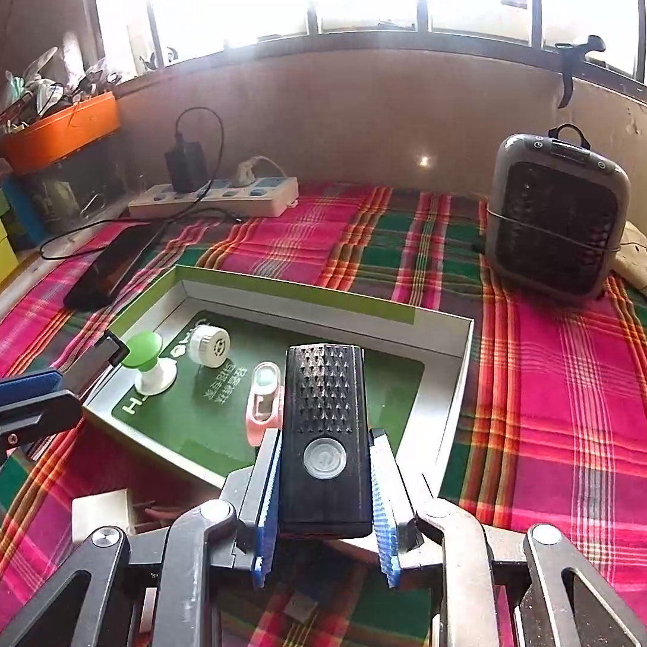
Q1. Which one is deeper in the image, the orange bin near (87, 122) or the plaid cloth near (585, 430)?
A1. orange bin

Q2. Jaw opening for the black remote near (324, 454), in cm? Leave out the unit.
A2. 2.6

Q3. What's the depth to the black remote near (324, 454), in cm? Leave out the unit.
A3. 10.6

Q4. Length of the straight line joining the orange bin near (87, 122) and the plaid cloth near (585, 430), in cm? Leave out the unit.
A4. 73.8

